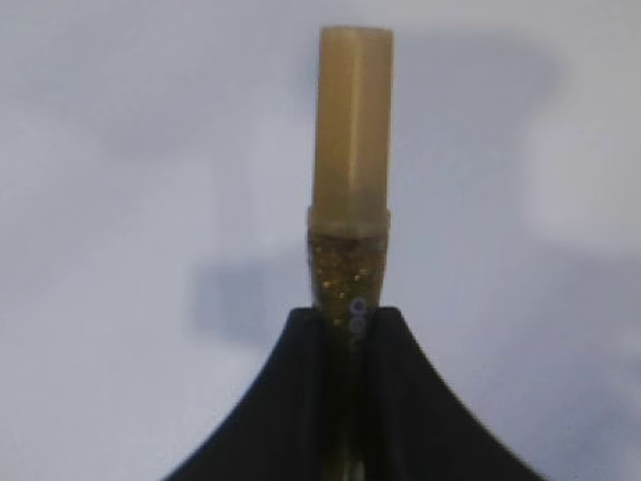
Question: Tell me the distance from the viewpoint to the spot at pixel 335,20. Report lengths in cm.
Answer: 25.2 cm

Question: Tell me the distance from the viewpoint to the spot at pixel 35,461. Report lengths in cm.
Answer: 23.0 cm

Question: Tell me the distance from the viewpoint to the spot at pixel 374,403. Report lengths in cm.
Answer: 9.8 cm

Question: Tell me the distance from the viewpoint to the spot at pixel 125,308. Report lengths in cm.
Answer: 23.7 cm

Question: Tell me the distance from the viewpoint to the spot at pixel 268,151. Report lengths in cm.
Answer: 24.4 cm

Question: Tell me the distance from the viewpoint to the spot at pixel 269,475. Report lengths in cm.
Answer: 7.2 cm

Question: Determine the distance from the spot at pixel 374,403 to the spot at pixel 268,151. Report lengths in cm.
Answer: 16.0 cm

Question: Camera distance of the spot at pixel 21,81 (cm)?
Answer: 25.0 cm

